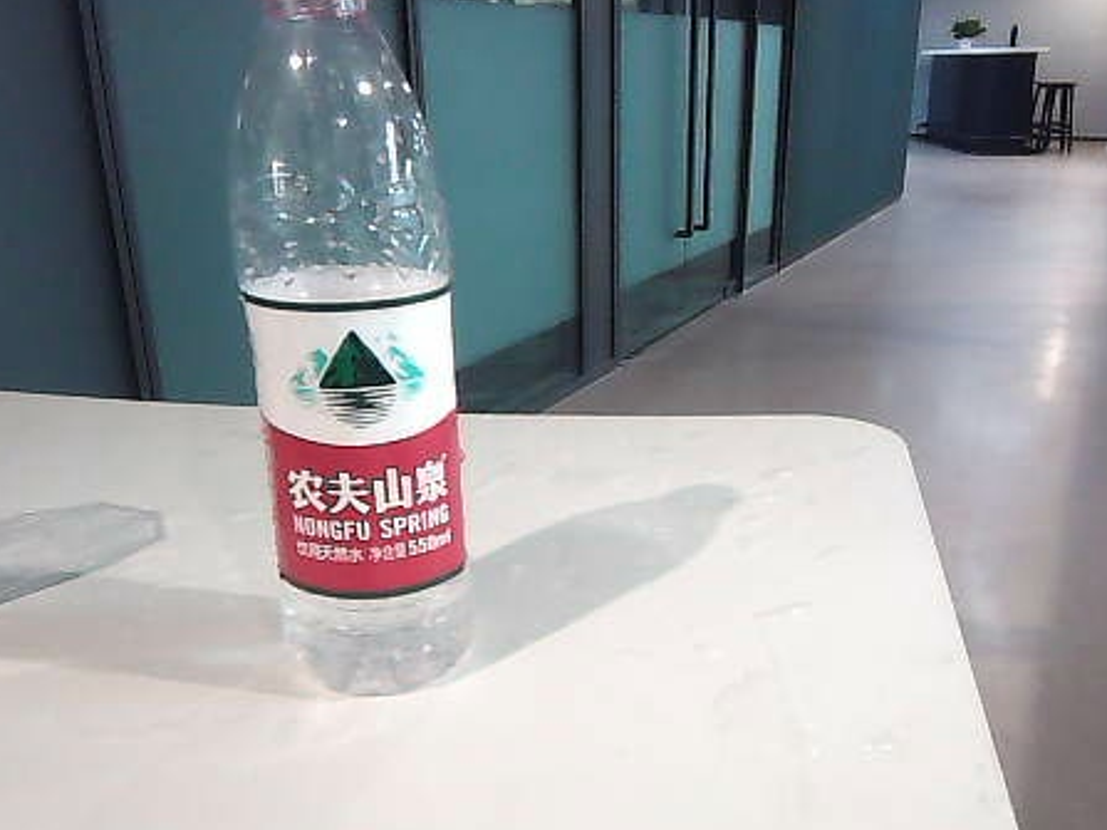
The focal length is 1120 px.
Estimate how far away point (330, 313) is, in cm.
31.5
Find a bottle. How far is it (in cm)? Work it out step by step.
Location: (340, 229)
Edges: (248, 319), (450, 301)
Size in pixels = √((450 − 248)² + (319 − 301)²) = 203 px
Actual size ≈ 5.8 cm
Distance = focal length × actual size / size in pixels = 1120 × 5.8 / 203 = 32.0 cm
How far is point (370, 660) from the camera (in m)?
0.363
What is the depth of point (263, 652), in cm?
39.9
